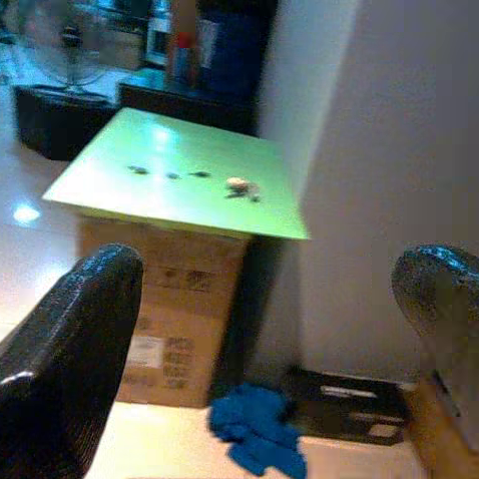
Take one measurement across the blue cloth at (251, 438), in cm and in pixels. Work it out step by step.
True size ≈ 16.4 cm
Endpoints: (228, 447), (292, 425)
Size in pixels = sqrt((292 - 228)^2 + (447 - 425)^2) = 68 px
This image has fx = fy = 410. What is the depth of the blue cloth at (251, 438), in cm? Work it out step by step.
Distance from the camera = focal length * true size / size in pixels = 410 * 16.4 / 68 = 98.9 cm
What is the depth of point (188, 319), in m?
0.842
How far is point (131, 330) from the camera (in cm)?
9.8
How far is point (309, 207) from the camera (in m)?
0.808
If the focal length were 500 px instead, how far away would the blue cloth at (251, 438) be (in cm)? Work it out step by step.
Distance from the camera = focal length * true size / size in pixels = 500 * 16.4 / 68 = 120.6 cm
